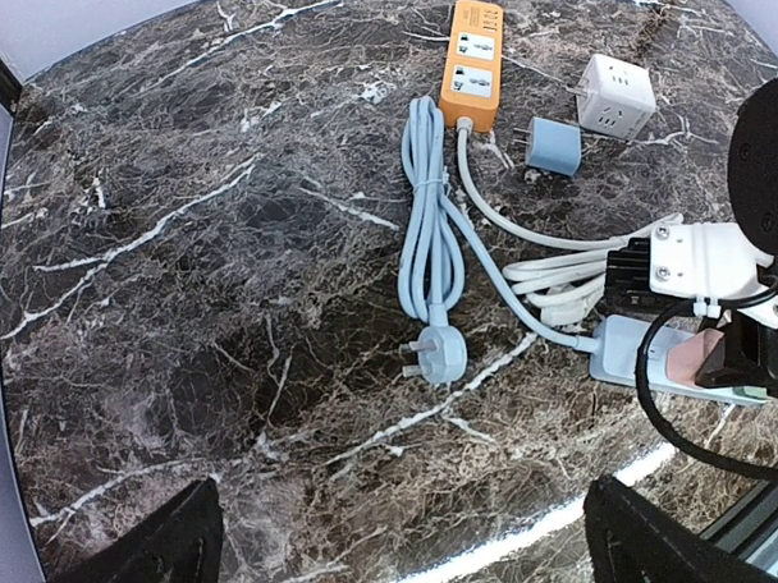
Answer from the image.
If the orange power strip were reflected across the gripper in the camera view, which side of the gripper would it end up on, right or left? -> left
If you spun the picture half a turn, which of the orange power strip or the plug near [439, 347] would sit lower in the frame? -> the orange power strip
